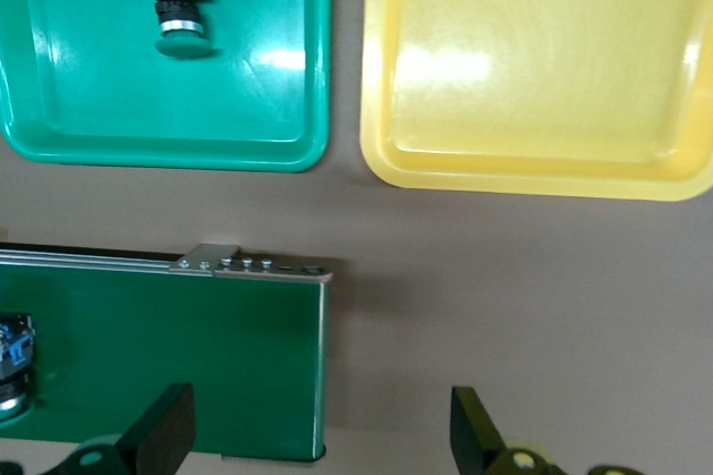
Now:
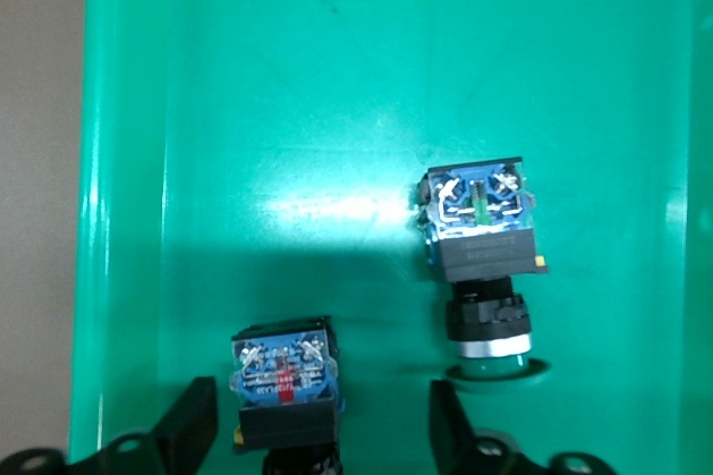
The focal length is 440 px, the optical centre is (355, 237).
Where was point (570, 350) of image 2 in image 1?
[243, 45]
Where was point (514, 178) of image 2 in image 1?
out of view
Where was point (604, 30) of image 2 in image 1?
out of view
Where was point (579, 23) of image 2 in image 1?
out of view
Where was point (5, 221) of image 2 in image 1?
out of view
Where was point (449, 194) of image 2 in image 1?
out of view
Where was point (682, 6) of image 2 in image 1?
out of view
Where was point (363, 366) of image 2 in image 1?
[137, 56]
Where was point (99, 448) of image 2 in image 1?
on the gripper
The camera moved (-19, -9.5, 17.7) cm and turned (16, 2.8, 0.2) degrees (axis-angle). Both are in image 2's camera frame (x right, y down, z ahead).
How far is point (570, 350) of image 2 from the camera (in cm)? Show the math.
Match in image 1: (243, 45)
Lens distortion: small
With the camera's turn undone = (243, 45) rotated by (-16, -2.8, -0.2) degrees = (229, 177)
Parallax in x = 229 - 570 = -341 px
Pixels from centre = 229 - 355 = -126 px
Depth = (focal length * move right - pixels from centre * move ahead) / parallax = (440 * (-19) - (-126) * 17.7) / (-341) = (-8360 - (-2230.2)) / (-341) = -6129.8 / (-341) = 18.0 cm
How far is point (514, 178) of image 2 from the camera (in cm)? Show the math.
Match in image 1: out of view, so can't triangulate
Depth by eye ~ 15.2 cm
